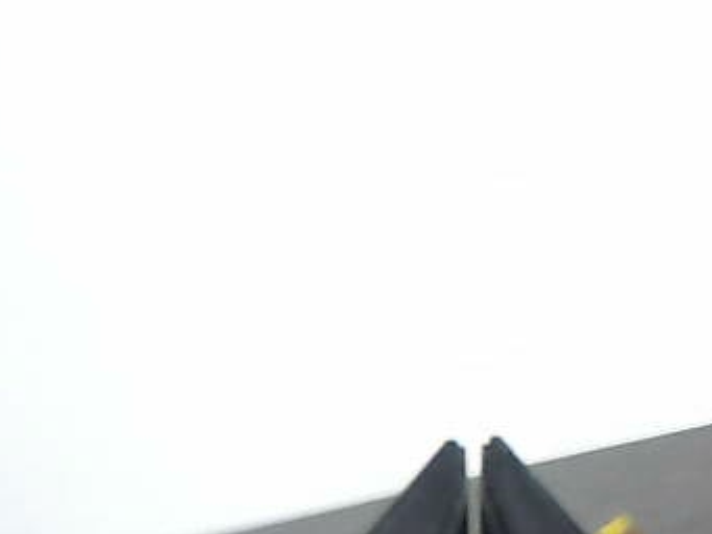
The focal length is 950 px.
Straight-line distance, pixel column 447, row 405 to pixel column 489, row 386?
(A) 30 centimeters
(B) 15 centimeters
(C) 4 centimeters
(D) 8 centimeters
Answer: C
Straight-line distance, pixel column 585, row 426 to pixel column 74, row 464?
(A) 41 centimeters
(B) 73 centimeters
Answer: A
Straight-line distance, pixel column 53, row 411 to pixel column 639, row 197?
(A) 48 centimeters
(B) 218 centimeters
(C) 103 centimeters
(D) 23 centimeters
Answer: A
